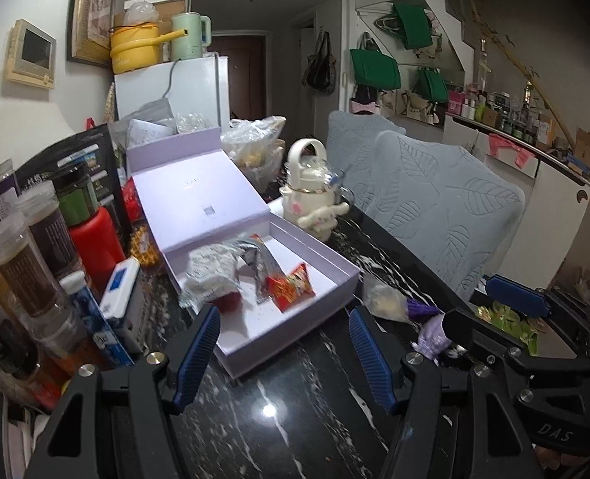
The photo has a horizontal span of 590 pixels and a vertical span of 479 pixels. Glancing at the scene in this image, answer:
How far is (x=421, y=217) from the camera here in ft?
1.88

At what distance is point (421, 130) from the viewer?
81.78 inches

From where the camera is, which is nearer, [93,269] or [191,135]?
[93,269]

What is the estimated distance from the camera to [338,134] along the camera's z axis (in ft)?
3.40

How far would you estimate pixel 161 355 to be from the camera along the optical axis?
2.81 inches

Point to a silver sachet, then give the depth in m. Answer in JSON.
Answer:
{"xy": [259, 264], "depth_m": 0.373}

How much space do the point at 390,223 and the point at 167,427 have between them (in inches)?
26.40

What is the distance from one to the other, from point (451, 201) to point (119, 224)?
72.8cm

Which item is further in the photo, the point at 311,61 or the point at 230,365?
the point at 311,61

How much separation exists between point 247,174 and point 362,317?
0.56 m

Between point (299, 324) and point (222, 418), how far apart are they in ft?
0.50

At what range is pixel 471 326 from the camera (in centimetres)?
10.1

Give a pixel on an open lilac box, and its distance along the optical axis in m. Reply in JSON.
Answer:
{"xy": [340, 288], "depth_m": 0.334}

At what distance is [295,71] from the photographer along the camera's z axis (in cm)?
267.9

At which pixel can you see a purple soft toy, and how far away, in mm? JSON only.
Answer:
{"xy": [432, 336], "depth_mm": 275}

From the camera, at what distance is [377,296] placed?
0.32 m

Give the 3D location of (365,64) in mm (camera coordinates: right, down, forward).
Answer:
(563, -1355, 1535)

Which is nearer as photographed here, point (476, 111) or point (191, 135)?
point (191, 135)

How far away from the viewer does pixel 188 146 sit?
498mm

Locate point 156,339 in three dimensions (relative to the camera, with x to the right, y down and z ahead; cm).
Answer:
(-19.4, 14.1, 29.4)

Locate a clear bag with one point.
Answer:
[383,299]

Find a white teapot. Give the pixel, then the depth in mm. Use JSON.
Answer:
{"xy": [309, 195], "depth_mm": 418}

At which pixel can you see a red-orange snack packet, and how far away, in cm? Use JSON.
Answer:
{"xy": [293, 287], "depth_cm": 35.3}
